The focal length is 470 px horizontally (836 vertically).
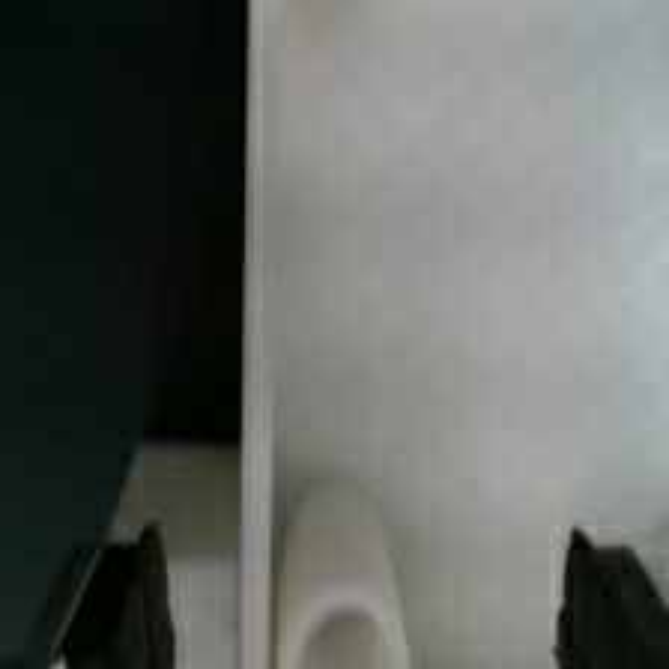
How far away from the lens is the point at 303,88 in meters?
0.12

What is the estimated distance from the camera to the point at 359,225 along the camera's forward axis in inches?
4.93

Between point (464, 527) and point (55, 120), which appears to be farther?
point (464, 527)

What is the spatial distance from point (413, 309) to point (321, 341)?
0.03m

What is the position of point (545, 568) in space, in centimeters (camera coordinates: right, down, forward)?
(6.5, 4.2, 14.9)

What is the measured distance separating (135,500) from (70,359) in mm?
27

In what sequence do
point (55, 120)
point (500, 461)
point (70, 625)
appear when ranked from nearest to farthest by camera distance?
point (70, 625) → point (55, 120) → point (500, 461)

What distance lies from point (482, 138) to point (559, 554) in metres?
0.08

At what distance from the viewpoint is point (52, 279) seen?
0.397ft

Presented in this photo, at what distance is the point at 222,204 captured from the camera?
0.12 meters

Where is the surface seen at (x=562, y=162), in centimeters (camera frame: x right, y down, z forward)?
(6.0, -2.5, 12.6)

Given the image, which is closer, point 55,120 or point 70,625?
point 70,625

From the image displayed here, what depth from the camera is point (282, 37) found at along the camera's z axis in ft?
0.38

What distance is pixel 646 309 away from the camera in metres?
0.14

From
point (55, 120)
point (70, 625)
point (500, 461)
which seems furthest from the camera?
point (500, 461)

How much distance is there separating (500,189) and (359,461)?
0.06 m

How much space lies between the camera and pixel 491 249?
0.13m

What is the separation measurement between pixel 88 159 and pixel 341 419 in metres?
0.08

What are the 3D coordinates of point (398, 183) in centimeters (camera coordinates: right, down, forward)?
(1.6, -2.2, 12.4)

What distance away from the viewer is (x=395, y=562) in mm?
145

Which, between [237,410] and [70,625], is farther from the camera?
[237,410]

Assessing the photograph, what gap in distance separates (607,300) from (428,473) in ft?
0.19

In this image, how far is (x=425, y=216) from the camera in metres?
0.13
